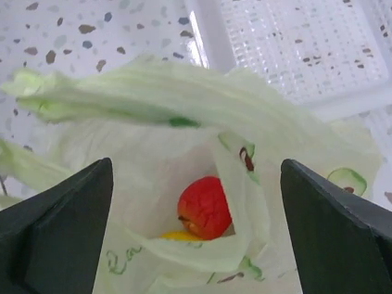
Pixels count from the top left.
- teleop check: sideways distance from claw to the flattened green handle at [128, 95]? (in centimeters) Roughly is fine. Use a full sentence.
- I need to move sideways to line up with the flattened green handle at [128, 95], and the move is 4 cm to the left.
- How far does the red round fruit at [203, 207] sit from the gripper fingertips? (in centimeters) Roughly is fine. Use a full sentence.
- The Euclidean distance from the gripper fingertips to the red round fruit at [203, 207] is 26 cm.
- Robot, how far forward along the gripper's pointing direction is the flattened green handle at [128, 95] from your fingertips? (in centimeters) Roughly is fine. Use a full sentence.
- The approach depth from the fingertips to the flattened green handle at [128, 95] is about 6 cm.
